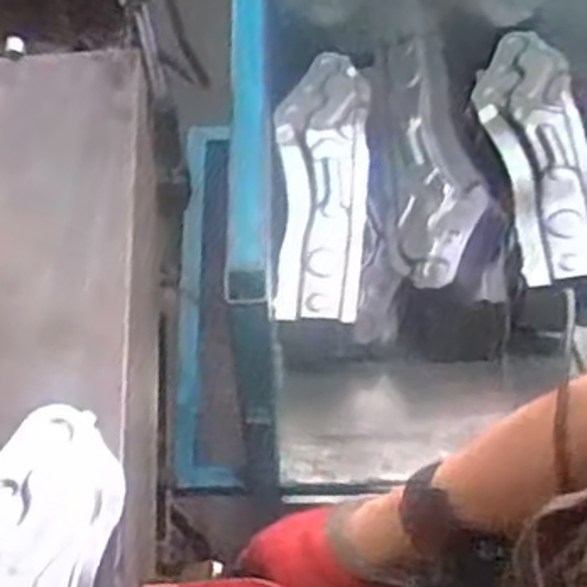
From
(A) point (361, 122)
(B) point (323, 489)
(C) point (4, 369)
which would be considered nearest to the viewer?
(C) point (4, 369)

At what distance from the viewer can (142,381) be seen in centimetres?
105.0

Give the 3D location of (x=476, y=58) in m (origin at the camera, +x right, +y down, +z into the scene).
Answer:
(0.261, -0.338, 1.447)

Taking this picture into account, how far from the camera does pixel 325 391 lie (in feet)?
4.22

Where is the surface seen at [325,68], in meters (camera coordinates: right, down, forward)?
(0.044, -0.320, 1.408)

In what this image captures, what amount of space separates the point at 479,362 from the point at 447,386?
5.4cm

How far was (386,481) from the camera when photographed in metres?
1.22

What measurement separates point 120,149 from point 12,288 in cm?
18.7

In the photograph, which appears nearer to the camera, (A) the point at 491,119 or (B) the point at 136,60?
(B) the point at 136,60

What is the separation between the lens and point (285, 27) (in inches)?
54.86

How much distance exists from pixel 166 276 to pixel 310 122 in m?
0.29

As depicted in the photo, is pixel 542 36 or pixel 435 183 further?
pixel 542 36

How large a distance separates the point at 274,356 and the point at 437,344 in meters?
0.21

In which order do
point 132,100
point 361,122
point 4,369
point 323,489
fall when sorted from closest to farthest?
1. point 4,369
2. point 132,100
3. point 323,489
4. point 361,122

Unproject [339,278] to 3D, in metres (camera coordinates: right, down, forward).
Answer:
(0.056, -0.018, 1.216)

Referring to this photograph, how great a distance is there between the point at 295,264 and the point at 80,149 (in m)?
0.35

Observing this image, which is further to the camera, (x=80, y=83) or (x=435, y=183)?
(x=435, y=183)

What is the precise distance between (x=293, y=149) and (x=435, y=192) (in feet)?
0.67

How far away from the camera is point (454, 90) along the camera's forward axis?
54.43 inches

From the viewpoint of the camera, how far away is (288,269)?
1211 millimetres

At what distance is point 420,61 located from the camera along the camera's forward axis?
138.9cm

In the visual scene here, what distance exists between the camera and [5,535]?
0.60 m

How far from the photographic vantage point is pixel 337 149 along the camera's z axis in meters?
1.31
